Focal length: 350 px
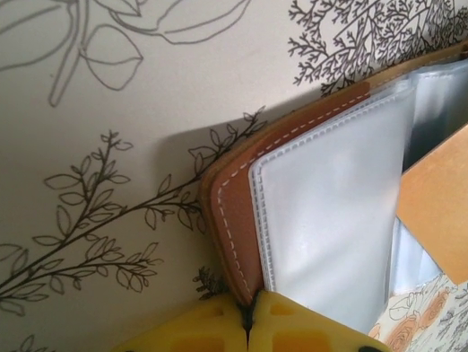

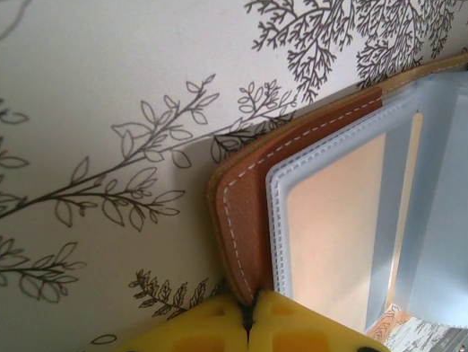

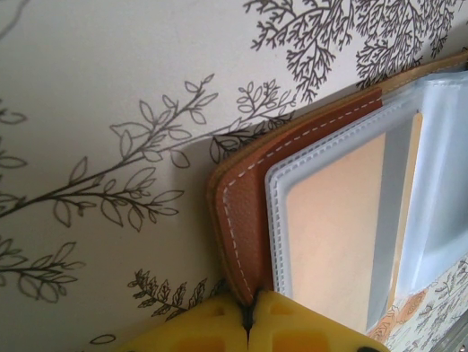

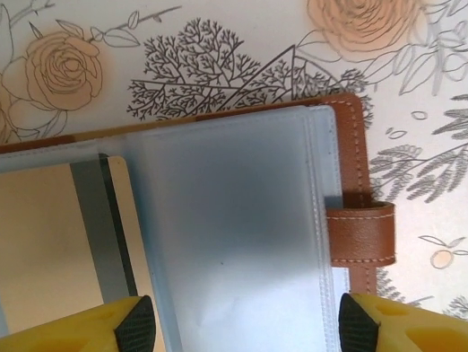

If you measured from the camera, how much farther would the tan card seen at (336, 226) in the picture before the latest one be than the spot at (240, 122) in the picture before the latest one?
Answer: About 21 mm
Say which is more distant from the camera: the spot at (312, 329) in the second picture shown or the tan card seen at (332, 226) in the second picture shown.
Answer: The tan card seen at (332, 226) in the second picture shown
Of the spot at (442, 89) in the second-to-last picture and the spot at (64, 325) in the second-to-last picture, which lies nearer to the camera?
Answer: The spot at (64, 325) in the second-to-last picture
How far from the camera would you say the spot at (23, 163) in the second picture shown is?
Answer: About 50 mm
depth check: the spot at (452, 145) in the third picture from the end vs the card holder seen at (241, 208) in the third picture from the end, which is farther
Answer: The spot at (452, 145) in the third picture from the end
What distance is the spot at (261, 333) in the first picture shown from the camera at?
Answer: About 67 mm
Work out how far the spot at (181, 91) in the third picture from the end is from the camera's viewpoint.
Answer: About 61 mm
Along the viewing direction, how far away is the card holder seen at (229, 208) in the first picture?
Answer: About 71 mm
